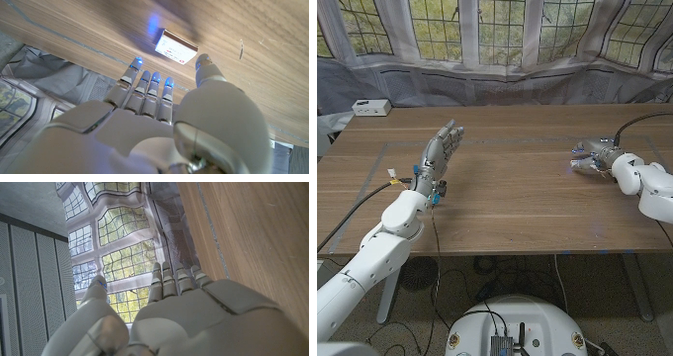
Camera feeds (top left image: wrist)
Q: depth from camera for the worktop @ (251, 72)
Measure in centimetres. Reply in plain English.
A: The distance between the camera and the worktop @ (251, 72) comes out to 17.1 cm.
Q: Measure the straight-line distance from the matchbox @ (176, 47) to the worktop @ (251, 72). Measure in centimetres. Reply in plain English.
A: The matchbox @ (176, 47) and the worktop @ (251, 72) are 12.8 cm apart.
Q: I'm curious how wide the matchbox @ (176, 47) is. Measure in centimetres. Reply in plain English.
A: The real-world width of the matchbox @ (176, 47) is close to 3.3 cm.
